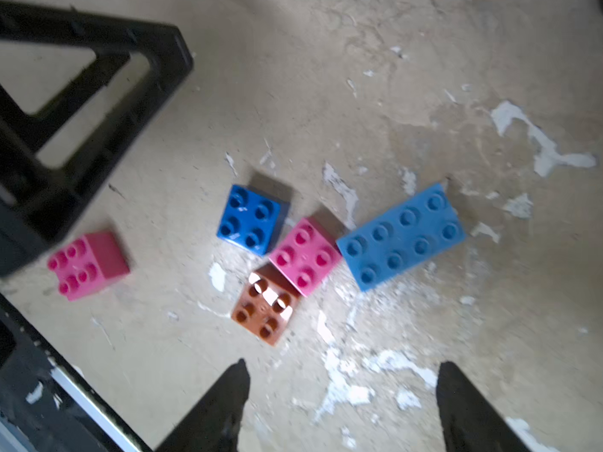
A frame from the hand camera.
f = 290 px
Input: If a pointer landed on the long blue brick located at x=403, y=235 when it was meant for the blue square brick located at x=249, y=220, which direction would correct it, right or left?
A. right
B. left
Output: B.
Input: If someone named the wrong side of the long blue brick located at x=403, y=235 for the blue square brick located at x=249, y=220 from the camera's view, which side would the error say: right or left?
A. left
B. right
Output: B.
